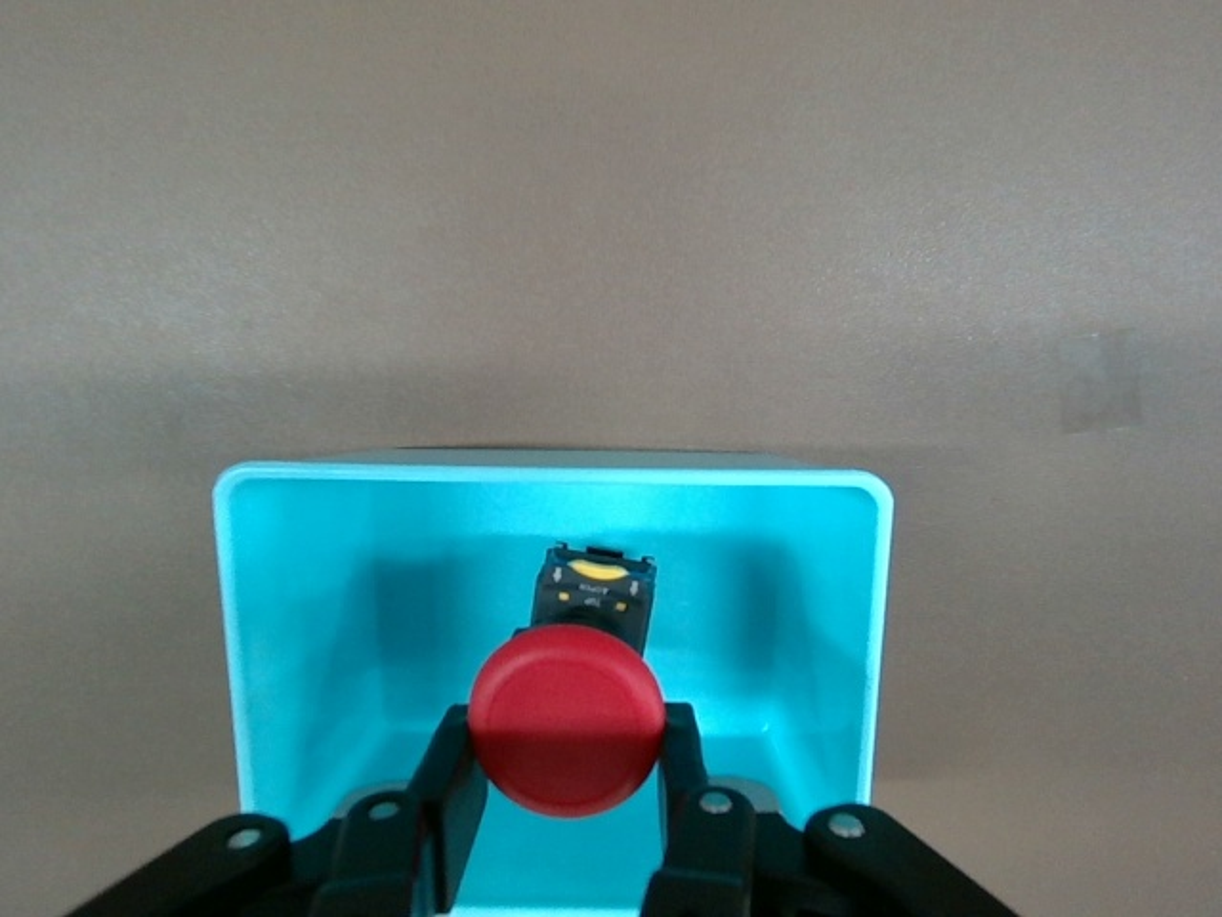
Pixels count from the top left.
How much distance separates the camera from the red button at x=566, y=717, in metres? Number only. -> 0.141
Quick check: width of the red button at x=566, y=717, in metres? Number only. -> 0.037
